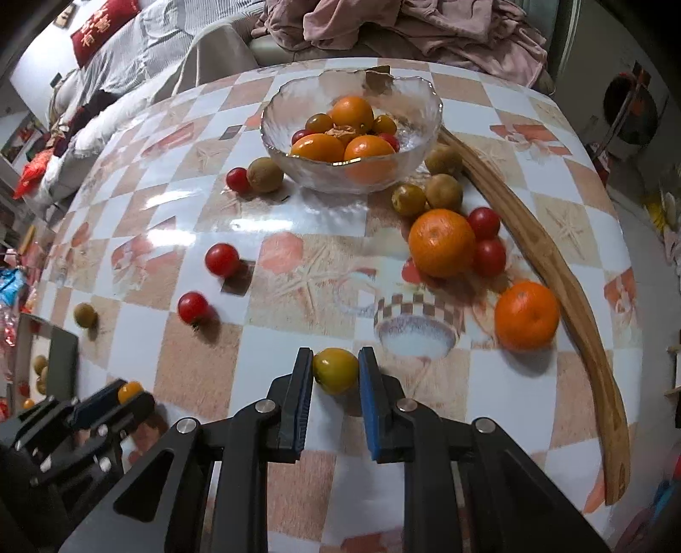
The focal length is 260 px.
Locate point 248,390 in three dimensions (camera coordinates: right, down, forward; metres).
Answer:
(-0.049, 0.058, 0.137)

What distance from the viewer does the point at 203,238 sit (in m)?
0.179

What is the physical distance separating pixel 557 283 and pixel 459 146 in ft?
0.415

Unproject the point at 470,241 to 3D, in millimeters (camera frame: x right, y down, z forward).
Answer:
(69, -25, 119)

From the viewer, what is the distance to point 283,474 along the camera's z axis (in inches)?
4.63

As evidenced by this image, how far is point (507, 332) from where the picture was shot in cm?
11.1

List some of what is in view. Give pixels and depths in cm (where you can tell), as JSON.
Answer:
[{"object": "yellow-green tomato", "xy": [335, 370], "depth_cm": 11.1}, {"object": "curved wooden strip", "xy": [566, 285]}, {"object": "glass bowl", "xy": [409, 104]}]

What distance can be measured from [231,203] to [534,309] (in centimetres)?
21.3

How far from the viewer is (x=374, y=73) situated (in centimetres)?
16.0

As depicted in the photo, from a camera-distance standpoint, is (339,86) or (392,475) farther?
(339,86)

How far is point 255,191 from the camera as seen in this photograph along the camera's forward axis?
0.613ft

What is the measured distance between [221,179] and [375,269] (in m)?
0.157

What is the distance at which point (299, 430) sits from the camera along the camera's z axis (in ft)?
0.220

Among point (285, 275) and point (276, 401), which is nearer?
point (276, 401)

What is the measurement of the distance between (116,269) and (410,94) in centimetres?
30.1

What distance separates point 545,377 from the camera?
0.373 ft

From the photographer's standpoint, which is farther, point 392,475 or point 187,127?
point 187,127

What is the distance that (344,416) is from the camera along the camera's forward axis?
0.414ft
